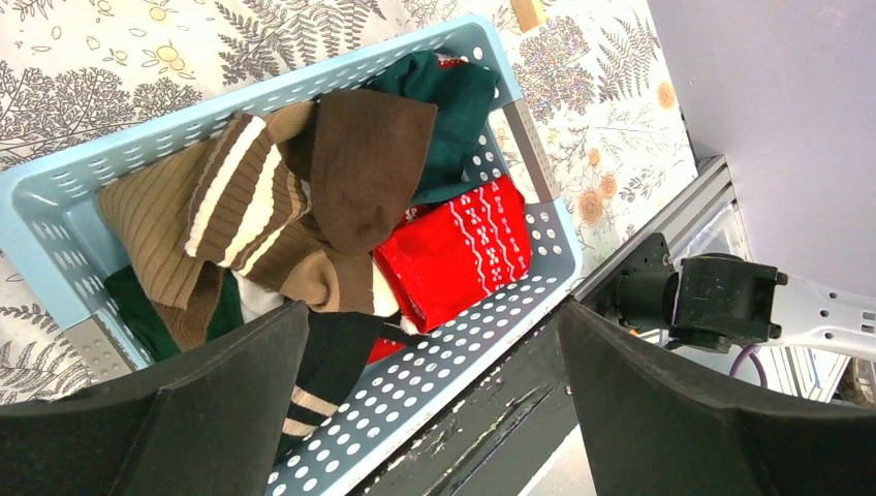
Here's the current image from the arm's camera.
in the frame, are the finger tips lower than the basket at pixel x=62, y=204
yes
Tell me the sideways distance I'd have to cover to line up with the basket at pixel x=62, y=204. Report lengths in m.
0.195 m left
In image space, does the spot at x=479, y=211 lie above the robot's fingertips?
yes
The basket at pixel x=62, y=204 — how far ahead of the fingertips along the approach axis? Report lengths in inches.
3.3 in
